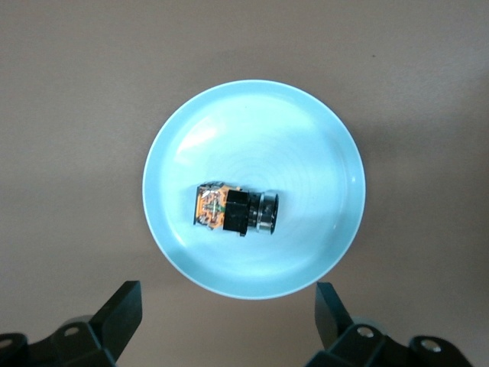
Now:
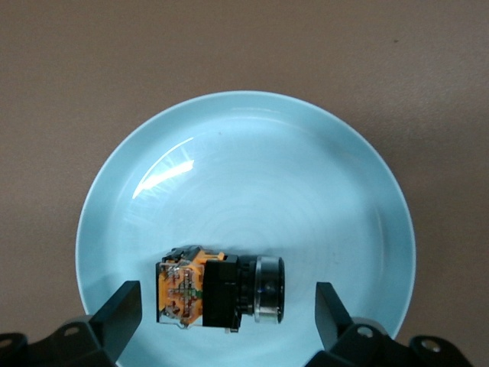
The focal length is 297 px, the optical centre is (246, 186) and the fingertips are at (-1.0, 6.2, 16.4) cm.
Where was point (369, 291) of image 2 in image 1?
[333, 224]
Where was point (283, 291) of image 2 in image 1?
[276, 214]
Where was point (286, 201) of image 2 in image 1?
[285, 158]
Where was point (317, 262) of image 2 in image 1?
[301, 201]
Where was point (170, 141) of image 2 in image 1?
[211, 108]
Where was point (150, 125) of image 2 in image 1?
[196, 99]
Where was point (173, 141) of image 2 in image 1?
[213, 108]
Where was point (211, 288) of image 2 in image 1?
[231, 206]
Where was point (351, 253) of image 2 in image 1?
[324, 198]
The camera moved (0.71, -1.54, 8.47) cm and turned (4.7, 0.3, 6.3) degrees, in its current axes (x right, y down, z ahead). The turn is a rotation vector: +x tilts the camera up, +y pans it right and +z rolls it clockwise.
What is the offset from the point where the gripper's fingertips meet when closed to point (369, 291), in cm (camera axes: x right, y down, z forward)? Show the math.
Match in image 1: (333, 224)
Lens distortion: small
With the camera's turn undone = (333, 224) rotated by (-4.7, -0.3, -6.3) degrees = (337, 239)
Shift in y = 239 − 291 = -52 px
Pixels from centre = 239 − 186 = 53 px
Depth = (focal length × move down − pixels from centre × move ahead) / shift = (297 × (-1.54) − 53 × 8.47) / (-52) = (-457.38 − 448.91) / (-52) = -906.29 / (-52) = 17.4 cm
Right of the camera = (x − centre x) × depth / focal length = (369 − 246) × 17.4 / 297 = 7.2 cm
Down from the camera = (y − centre y) × depth / focal length = (291 − 186) × 17.4 / 297 = 6.2 cm
Offset = (right, down, depth) − fingertips = (7.2, 6.2, 17.4) − (-1.0, 6.2, 16.4) = (8.2, 0.0, 1.0) cm
Between the fingers? no
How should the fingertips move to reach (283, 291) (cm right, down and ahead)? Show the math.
Match in image 1: (276, 214)
Lens distortion: small
With the camera's turn undone = (276, 214) rotated by (-4.7, -0.3, -6.3) degrees = (279, 235)
Shift in y = 235 − 291 = -56 px
Pixels from centre = 235 − 186 = 49 px
Depth = (focal length × move down − pixels from centre × move ahead) / shift = (297 × (-1.54) − 49 × 8.47) / (-56) = (-457.38 − 415.03) / (-56) = -872.41 / (-56) = 15.6 cm
Right of the camera = (x − centre x) × depth / focal length = (283 − 246) × 15.6 / 297 = 1.9 cm
Down from the camera = (y − centre y) × depth / focal length = (291 − 186) × 15.6 / 297 = 5.5 cm
Offset = (right, down, depth) − fingertips = (1.9, 5.5, 15.6) − (-1.0, 6.2, 16.4) = (2.9, -0.7, -0.8) cm
Between the fingers? maybe
